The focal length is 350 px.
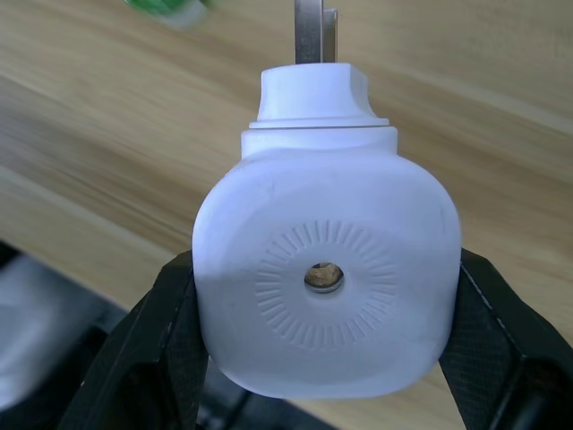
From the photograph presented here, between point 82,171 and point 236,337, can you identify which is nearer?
point 236,337

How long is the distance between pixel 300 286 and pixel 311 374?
2.1cm

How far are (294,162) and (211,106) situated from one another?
0.489 ft

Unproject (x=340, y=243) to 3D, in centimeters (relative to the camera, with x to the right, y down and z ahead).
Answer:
(1.1, 0.5, 7.0)

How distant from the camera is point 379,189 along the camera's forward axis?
0.068 m

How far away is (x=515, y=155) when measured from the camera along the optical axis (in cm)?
18.3

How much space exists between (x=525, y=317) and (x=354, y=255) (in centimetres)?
3.3

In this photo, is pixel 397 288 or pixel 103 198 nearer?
pixel 397 288

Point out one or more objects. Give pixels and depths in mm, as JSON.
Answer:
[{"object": "heater", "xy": [324, 287], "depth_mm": 78}]

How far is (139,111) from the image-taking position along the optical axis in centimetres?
21.2

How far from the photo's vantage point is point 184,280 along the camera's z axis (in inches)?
2.98

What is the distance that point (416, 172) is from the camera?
0.071 m

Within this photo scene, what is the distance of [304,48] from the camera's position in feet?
0.277

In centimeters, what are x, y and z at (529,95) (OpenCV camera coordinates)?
(12.8, -6.4, 17.9)

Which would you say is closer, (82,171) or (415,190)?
(415,190)

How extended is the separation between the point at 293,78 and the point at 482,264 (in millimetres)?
59

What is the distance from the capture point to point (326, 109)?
74 mm

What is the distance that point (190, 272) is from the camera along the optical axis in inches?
3.10
